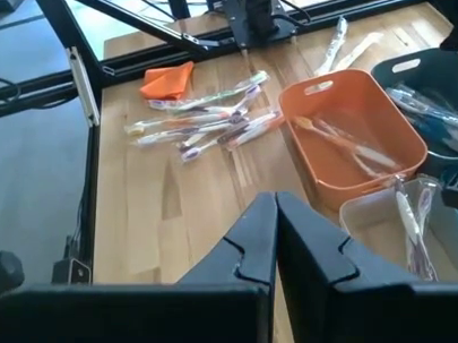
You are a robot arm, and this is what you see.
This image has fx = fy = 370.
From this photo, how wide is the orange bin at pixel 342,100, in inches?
6.0 inches
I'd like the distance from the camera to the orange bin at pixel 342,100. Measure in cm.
60.1 centimeters
